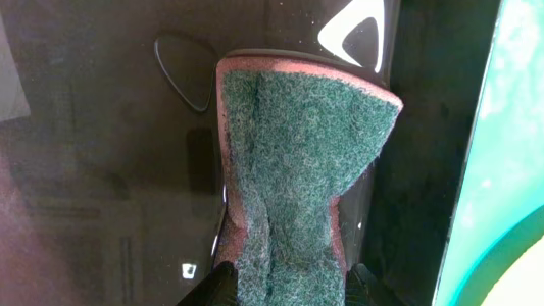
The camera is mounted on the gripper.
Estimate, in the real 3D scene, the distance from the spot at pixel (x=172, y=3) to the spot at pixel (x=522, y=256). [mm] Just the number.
161
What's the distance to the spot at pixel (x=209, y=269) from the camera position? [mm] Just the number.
129
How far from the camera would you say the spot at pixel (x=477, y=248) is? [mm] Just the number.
129
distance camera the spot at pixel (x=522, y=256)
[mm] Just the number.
127
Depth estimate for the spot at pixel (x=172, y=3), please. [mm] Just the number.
105
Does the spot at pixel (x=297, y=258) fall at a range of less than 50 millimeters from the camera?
No.
